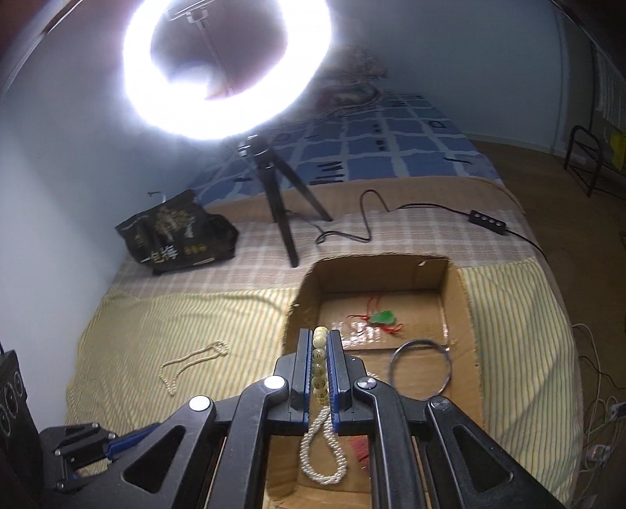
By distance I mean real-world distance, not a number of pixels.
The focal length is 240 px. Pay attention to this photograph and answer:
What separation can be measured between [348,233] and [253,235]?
181mm

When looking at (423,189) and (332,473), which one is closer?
(332,473)

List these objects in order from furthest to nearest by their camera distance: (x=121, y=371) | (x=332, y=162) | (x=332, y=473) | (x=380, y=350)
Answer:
(x=332, y=162)
(x=121, y=371)
(x=380, y=350)
(x=332, y=473)

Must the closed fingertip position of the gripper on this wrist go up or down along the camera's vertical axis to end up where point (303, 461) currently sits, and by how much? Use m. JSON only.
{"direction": "down", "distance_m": 0.151}

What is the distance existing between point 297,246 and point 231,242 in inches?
4.98

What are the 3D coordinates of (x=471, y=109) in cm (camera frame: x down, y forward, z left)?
(-103.3, 102.2, -99.4)

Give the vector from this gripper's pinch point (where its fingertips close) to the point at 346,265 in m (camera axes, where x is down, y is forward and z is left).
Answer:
(-0.044, 0.145, -0.034)

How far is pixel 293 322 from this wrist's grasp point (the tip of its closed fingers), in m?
0.117

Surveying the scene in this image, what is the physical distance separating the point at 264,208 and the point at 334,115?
676 mm

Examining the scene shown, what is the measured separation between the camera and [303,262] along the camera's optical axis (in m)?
0.372

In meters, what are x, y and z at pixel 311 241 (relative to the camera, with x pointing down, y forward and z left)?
(-0.050, 0.396, 0.006)

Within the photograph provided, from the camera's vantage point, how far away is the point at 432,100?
1061 mm

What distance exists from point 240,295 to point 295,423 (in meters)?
0.298

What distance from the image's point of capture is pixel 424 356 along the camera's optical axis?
0.233 meters

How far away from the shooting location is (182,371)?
29.5 cm

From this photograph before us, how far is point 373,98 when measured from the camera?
782 mm

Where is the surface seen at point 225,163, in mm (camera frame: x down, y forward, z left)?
(-411, 806, 338)

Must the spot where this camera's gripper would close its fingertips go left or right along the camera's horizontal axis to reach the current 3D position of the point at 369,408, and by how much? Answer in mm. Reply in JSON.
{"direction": "right", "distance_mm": 17}

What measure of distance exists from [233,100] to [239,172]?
1.668 feet

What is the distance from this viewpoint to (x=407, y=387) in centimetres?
21.8

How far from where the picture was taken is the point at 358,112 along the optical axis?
2.784 feet

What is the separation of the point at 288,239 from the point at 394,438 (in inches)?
13.11

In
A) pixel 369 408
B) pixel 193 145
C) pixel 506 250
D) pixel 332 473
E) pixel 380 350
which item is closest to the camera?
pixel 369 408

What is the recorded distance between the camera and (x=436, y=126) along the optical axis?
26.17 inches

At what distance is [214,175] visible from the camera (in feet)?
2.489

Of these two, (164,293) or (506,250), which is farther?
(164,293)

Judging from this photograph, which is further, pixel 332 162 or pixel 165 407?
pixel 332 162
